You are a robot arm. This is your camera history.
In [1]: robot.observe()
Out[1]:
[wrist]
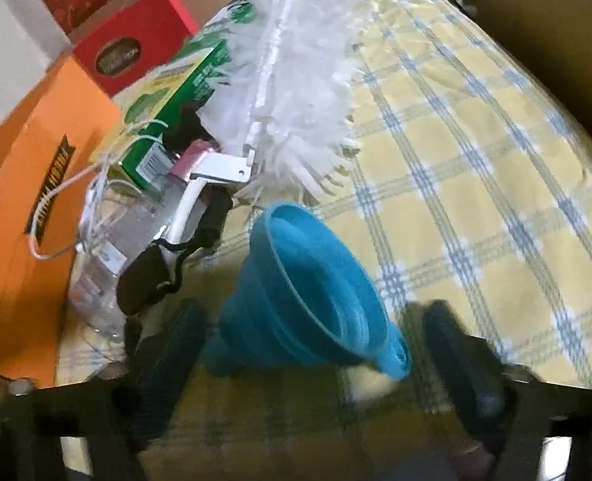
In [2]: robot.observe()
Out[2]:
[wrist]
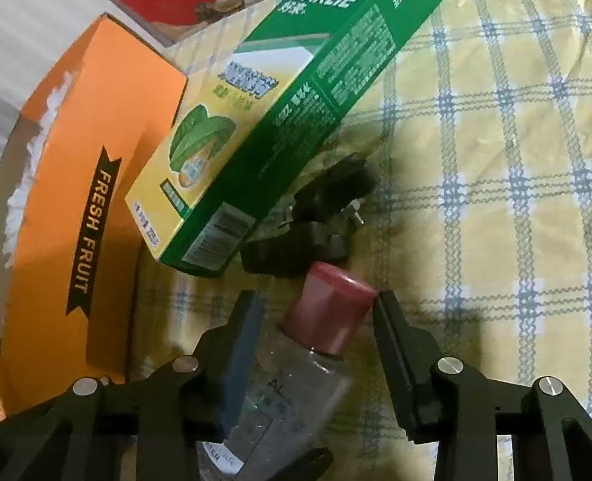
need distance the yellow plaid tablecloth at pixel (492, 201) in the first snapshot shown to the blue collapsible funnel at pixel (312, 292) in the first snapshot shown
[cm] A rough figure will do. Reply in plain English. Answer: Approximately 10cm.
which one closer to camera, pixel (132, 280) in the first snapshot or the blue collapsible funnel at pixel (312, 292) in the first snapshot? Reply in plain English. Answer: The blue collapsible funnel at pixel (312, 292) in the first snapshot is the nearer one.
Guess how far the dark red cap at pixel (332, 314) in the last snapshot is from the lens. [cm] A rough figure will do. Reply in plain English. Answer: Roughly 12cm from the viewpoint.
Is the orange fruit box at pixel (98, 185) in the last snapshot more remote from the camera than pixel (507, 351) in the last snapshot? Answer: Yes
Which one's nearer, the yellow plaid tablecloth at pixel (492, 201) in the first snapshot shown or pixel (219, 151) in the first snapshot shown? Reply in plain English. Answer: That's the yellow plaid tablecloth at pixel (492, 201) in the first snapshot shown.
